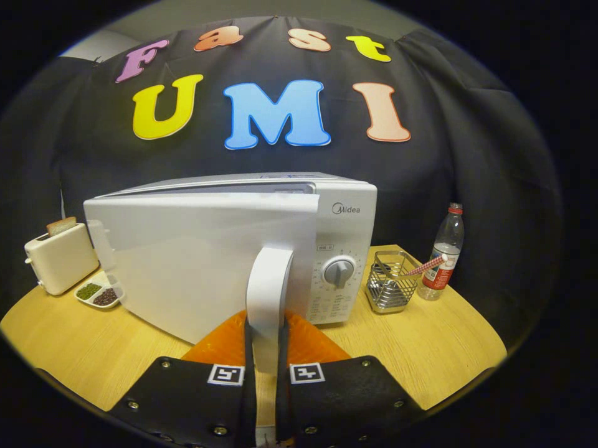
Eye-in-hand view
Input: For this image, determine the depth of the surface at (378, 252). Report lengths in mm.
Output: 366
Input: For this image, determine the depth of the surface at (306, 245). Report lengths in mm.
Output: 118
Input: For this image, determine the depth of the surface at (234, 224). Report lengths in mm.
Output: 116
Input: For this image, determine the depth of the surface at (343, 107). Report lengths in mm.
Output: 561
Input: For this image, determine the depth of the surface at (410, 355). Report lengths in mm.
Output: 202
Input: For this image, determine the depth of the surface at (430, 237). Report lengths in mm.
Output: 639
